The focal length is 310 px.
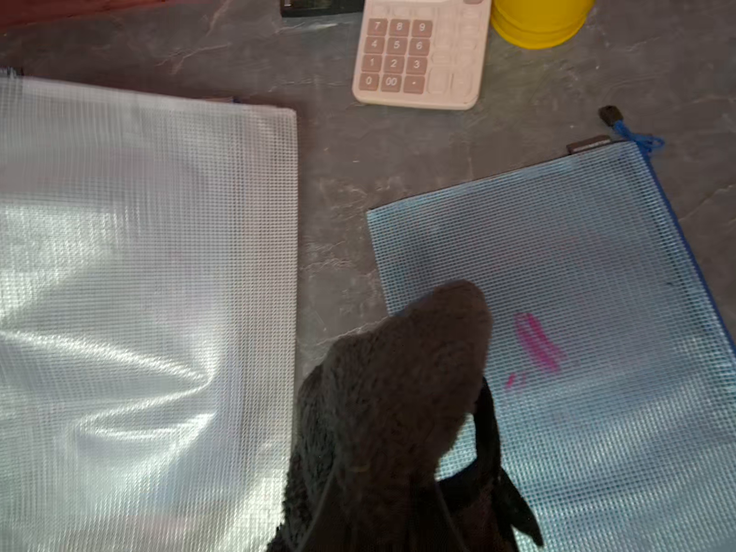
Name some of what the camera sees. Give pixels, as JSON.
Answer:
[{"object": "dark cloth", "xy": [397, 406]}]

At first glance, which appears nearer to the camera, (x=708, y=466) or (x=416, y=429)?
(x=416, y=429)

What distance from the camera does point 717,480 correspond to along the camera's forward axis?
0.199 meters

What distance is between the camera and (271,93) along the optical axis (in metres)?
0.328

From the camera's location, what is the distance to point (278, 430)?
0.257 metres

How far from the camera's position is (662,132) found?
0.826ft

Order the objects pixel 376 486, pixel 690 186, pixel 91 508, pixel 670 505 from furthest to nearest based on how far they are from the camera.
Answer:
pixel 91 508
pixel 690 186
pixel 670 505
pixel 376 486

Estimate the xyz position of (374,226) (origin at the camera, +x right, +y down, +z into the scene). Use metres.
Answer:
(0.006, -0.042, 0.280)

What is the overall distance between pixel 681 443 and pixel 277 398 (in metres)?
0.302

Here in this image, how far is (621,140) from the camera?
255mm

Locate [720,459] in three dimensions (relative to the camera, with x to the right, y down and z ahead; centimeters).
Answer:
(24.4, 11.9, 20.1)

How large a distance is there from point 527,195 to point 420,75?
0.469 ft

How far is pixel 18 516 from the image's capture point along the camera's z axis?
279 mm

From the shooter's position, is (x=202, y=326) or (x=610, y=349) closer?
(x=610, y=349)

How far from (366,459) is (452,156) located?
26.5 cm

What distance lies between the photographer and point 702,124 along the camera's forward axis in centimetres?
24.7

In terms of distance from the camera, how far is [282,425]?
0.846 feet

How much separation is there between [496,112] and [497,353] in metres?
0.204
